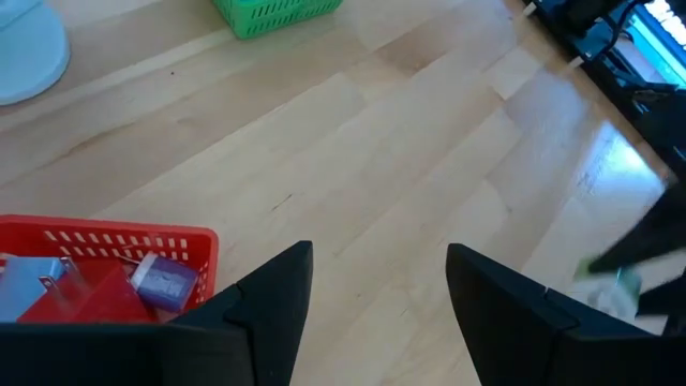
### How far must the fingertips go to be at the green basket at <255, 16> in metres?
About 0.282 m straight-line.

### Distance from the end of the fingers to the red basket at <34, 236>, please. Answer in metres.
0.198 m.

